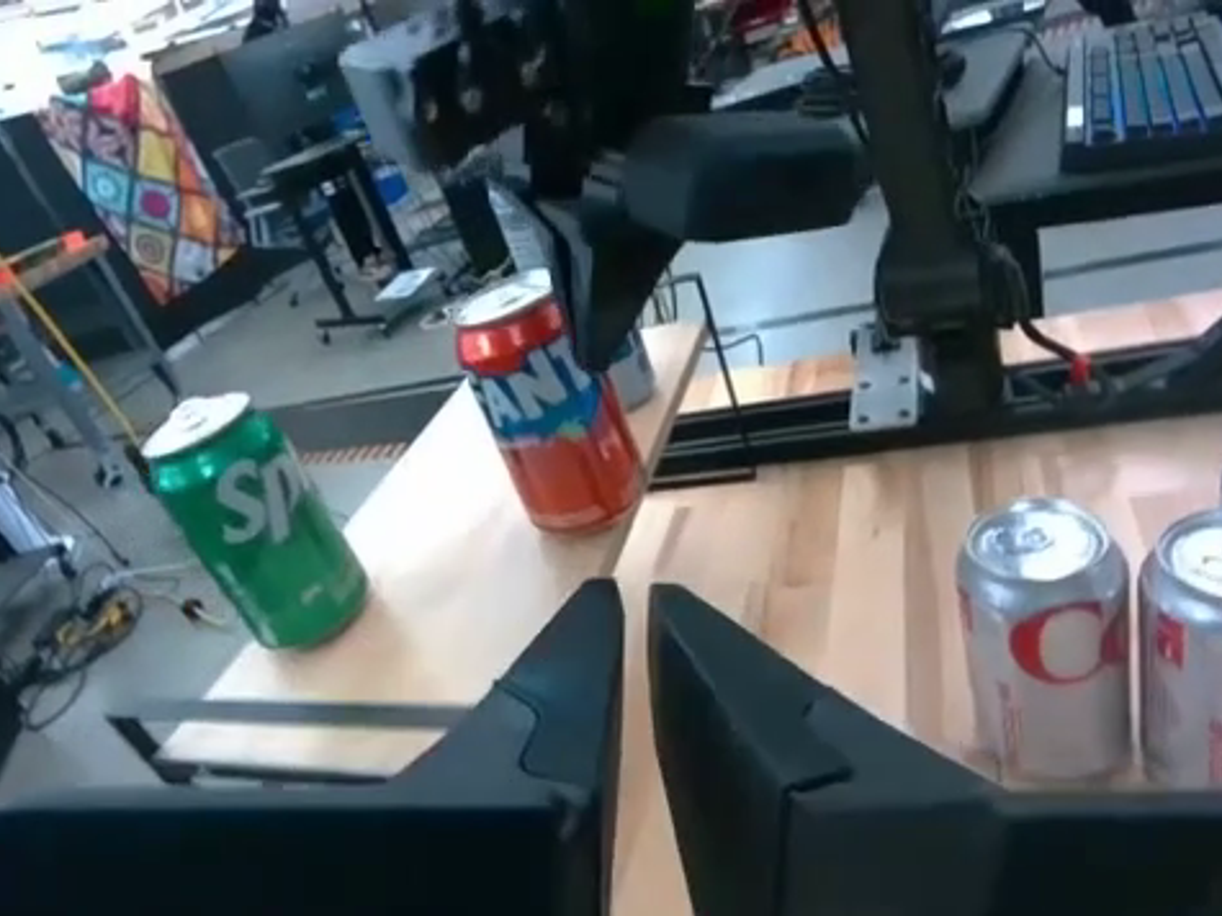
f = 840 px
(1) If a robot asked for the item further right, in the camera's view, chose wrongly, which did it take, the green can @ <232, 487> or the red can @ <554, 412>?
Solution: The green can.
(2) In a selfie-style mirrored version of this photo, is the green can @ <232, 487> on the left side?
Solution: No.
